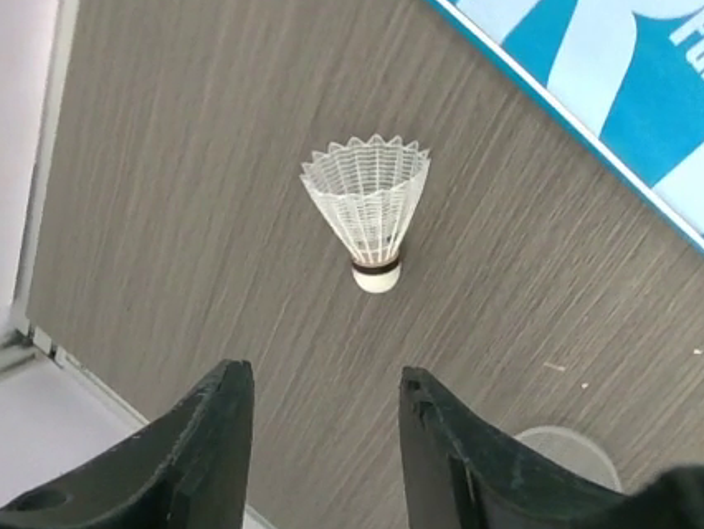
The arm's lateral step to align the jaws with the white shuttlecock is eighteen millimetres to the right.
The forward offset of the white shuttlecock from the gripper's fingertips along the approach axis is one hundred eighty millimetres.
